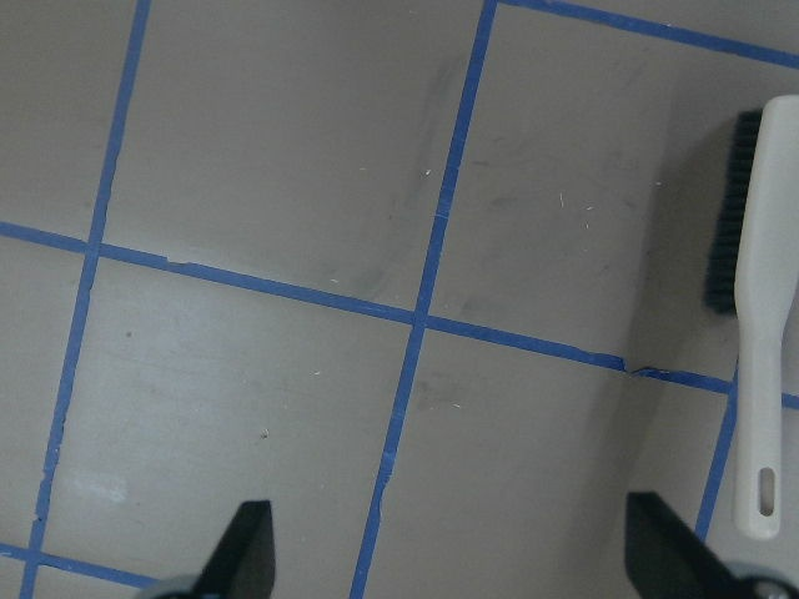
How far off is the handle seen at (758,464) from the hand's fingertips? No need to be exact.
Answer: I'd put it at 27 centimeters.
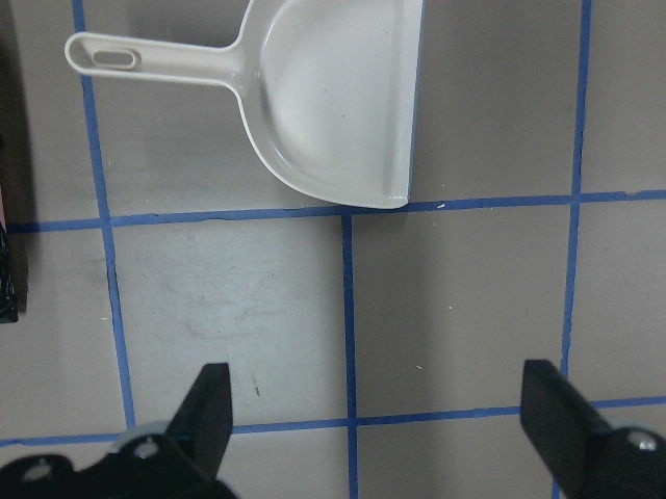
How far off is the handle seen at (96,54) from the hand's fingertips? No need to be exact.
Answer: I'd put it at 35 centimeters.
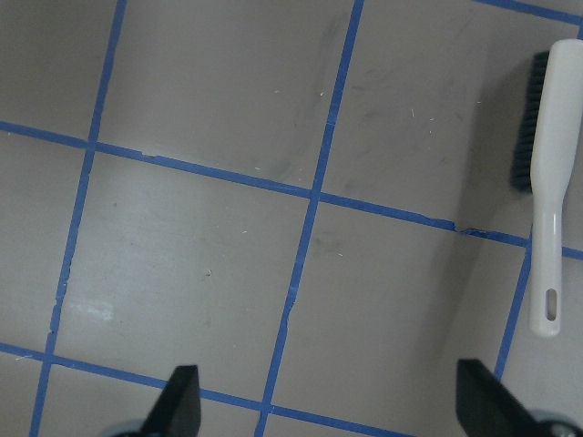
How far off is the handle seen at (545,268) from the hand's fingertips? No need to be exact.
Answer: I'd put it at 30 centimeters.
